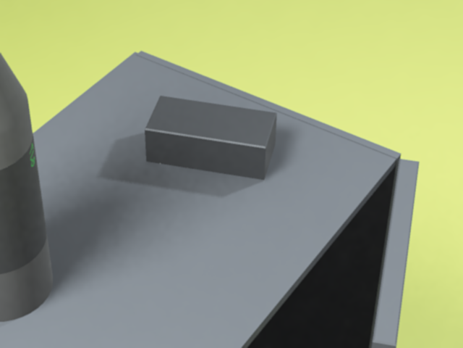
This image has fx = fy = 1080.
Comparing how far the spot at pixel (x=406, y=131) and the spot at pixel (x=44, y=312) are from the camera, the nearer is the spot at pixel (x=44, y=312).
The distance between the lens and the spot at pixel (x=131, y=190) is 73.0 cm.
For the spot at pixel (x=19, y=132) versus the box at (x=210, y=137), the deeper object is the box at (x=210, y=137).
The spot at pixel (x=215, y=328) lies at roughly 63.9 cm from the camera.
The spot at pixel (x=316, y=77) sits 175.5 cm from the camera.
